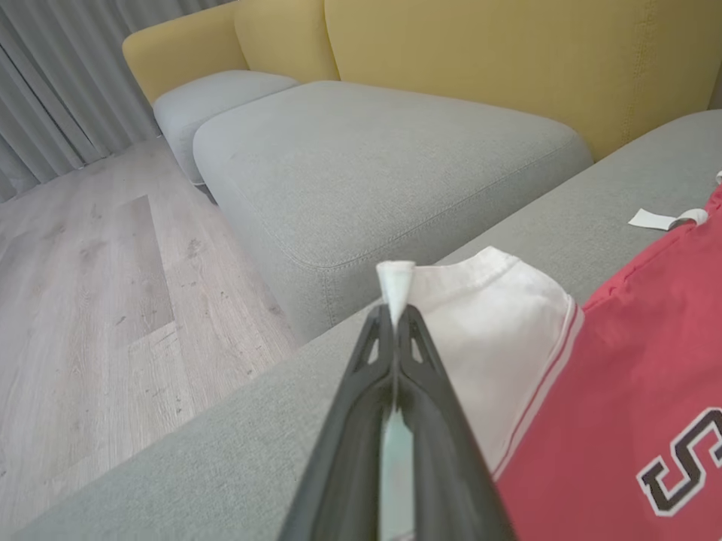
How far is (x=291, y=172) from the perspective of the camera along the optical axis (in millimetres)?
685

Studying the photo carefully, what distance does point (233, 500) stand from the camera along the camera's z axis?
0.752 ft

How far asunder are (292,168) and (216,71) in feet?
6.597

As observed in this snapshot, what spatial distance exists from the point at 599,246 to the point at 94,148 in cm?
348.9

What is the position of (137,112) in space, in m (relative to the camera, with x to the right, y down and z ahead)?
(-1.683, -1.194, 2.912)

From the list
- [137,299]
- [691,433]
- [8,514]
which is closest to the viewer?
[691,433]

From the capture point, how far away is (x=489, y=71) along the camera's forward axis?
77.7cm

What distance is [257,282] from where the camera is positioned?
1085mm

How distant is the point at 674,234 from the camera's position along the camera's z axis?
0.276 metres

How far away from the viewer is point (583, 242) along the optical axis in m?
0.319

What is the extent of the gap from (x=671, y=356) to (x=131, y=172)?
2.778 metres

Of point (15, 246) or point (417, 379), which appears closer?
point (417, 379)

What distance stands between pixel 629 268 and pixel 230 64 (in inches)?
100.59

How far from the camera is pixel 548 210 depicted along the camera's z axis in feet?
1.297

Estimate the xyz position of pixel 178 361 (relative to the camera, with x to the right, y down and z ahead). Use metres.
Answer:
(-0.439, 0.222, 0.911)

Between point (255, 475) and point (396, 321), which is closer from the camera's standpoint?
point (396, 321)

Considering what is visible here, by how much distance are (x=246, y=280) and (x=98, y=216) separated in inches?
50.44

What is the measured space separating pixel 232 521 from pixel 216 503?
0.76 inches

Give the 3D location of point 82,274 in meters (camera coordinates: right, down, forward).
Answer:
(-1.033, 0.016, 1.425)

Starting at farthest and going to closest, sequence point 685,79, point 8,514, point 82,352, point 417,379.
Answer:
point 82,352
point 8,514
point 685,79
point 417,379

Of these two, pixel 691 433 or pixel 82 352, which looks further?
pixel 82 352

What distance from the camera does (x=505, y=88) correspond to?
758 millimetres

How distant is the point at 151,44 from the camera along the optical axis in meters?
2.133
